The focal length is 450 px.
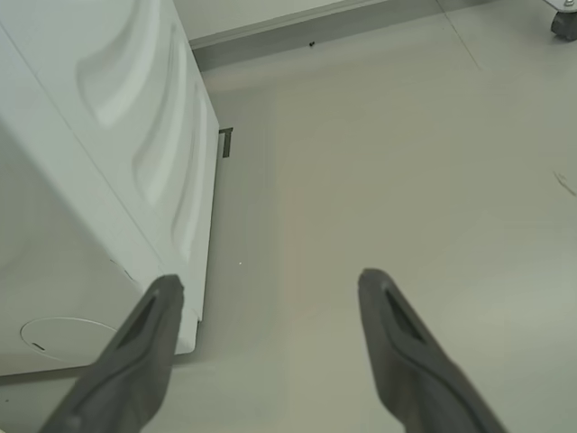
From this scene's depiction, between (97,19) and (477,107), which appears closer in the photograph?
(97,19)

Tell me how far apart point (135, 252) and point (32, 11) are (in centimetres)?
19.8

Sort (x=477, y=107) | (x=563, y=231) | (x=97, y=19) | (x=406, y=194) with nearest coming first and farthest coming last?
(x=97, y=19), (x=563, y=231), (x=406, y=194), (x=477, y=107)

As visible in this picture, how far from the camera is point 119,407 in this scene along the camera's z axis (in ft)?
0.242

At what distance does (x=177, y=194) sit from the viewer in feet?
1.662

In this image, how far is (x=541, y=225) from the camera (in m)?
0.545

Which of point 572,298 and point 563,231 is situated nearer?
point 572,298

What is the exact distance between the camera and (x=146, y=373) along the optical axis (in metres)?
0.082

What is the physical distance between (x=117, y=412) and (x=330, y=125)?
0.704m

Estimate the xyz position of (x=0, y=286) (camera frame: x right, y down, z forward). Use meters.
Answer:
(-0.248, 0.060, 0.371)

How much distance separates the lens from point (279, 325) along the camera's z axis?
0.515 m

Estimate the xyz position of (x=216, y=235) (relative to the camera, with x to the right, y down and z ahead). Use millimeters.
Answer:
(-101, 27, 630)

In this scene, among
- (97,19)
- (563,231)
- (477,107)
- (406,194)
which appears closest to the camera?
(97,19)

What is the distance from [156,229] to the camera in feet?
1.423

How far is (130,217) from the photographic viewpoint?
387 millimetres

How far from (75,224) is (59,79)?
0.105m

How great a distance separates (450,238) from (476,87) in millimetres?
321

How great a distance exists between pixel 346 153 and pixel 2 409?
577 mm

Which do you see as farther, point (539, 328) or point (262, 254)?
point (262, 254)

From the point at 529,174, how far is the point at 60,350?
2.022 feet

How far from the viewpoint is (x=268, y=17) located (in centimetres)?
85.4

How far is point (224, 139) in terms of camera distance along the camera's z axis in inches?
30.69

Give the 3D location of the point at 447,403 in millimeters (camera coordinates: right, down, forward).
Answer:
(26, 31, 72)
